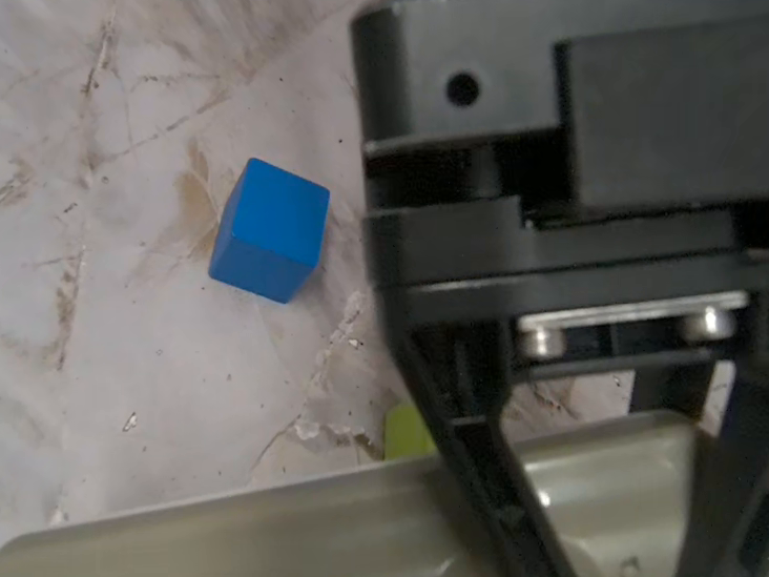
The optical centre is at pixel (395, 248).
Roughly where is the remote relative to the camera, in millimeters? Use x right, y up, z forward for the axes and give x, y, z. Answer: [-26, -46, 113]
